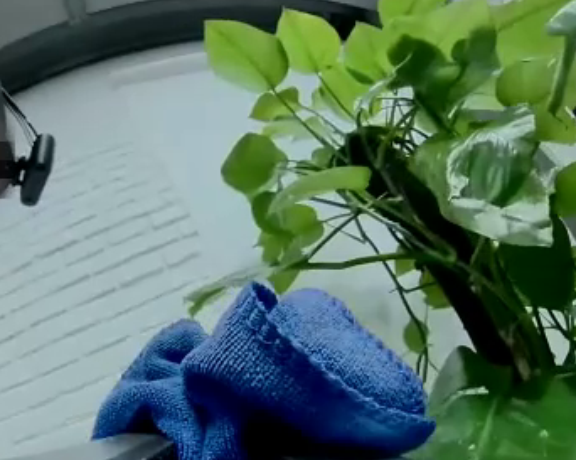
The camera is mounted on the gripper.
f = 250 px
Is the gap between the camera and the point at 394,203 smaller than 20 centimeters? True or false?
False.

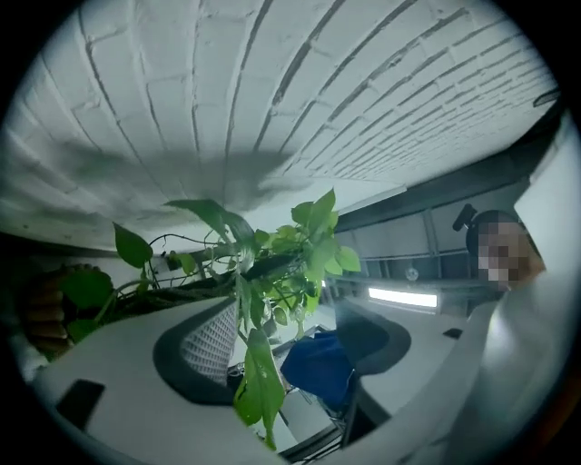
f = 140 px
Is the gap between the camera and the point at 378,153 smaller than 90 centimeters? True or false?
True.

